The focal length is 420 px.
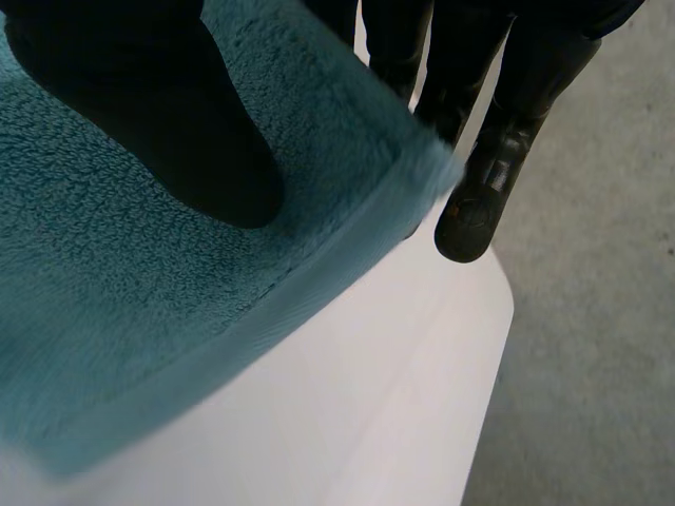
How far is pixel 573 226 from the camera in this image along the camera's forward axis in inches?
23.16

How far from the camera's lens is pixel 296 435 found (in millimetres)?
248

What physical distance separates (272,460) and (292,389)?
42mm

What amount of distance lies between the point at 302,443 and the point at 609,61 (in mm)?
558

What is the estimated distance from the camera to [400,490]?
11.84 inches

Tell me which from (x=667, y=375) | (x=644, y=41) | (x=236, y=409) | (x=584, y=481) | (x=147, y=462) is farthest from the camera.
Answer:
(x=584, y=481)

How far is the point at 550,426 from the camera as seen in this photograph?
72.0 centimetres

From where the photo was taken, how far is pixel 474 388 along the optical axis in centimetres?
44.3

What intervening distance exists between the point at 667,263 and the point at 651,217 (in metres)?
0.067

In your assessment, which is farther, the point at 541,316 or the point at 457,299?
the point at 541,316

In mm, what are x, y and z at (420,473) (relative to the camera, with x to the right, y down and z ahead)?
(68, 176, 324)

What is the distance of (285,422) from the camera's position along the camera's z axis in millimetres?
245

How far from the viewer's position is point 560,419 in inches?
27.75

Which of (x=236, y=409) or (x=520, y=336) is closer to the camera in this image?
(x=236, y=409)

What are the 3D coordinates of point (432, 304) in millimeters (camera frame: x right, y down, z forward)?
(104, 57, 435)

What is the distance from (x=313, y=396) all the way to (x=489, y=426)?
0.649 metres

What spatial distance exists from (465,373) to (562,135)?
1.152ft

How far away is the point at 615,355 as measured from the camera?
62.4 cm

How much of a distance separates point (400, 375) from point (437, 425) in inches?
2.51

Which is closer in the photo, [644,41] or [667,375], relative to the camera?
[644,41]

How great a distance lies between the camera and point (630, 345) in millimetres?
609

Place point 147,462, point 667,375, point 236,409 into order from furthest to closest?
1. point 667,375
2. point 236,409
3. point 147,462

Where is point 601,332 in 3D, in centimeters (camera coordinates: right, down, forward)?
(40.5, 12.6, 62.2)
